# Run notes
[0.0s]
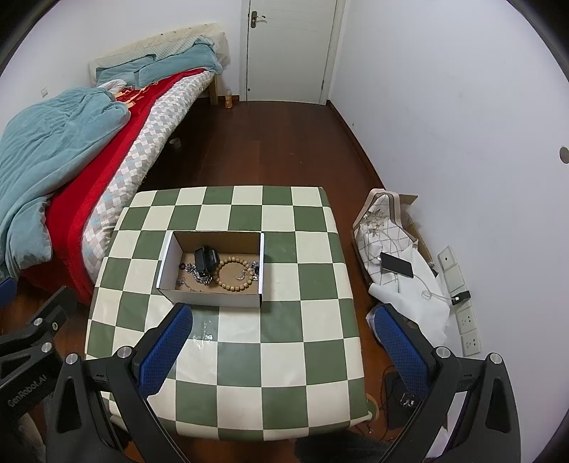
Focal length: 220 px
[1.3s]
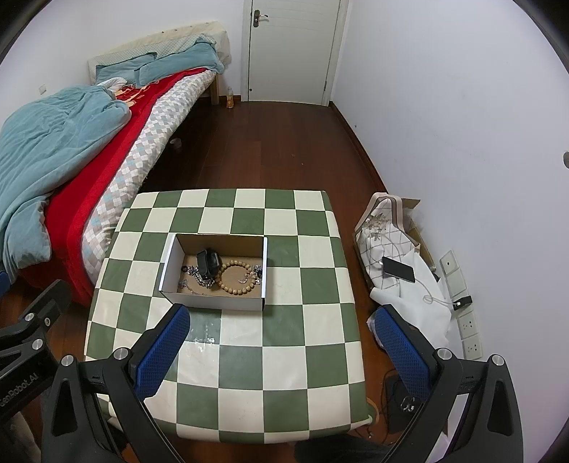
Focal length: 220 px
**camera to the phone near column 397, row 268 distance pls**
0.758 m

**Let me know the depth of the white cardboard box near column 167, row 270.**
0.352 m

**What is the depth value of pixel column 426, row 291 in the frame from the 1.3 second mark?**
0.686 m

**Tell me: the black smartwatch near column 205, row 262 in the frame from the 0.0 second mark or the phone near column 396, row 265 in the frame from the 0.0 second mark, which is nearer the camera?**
The black smartwatch

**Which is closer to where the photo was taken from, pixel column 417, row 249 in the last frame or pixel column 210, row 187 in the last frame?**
Pixel column 417, row 249 in the last frame

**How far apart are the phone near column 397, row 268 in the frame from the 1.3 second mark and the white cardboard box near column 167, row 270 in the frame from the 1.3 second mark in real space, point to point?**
0.758 m

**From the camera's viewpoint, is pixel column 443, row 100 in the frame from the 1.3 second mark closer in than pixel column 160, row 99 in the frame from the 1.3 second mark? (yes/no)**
Yes

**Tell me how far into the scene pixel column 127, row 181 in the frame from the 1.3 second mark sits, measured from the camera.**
0.584 m

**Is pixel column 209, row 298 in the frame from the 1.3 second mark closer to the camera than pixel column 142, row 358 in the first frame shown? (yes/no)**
No

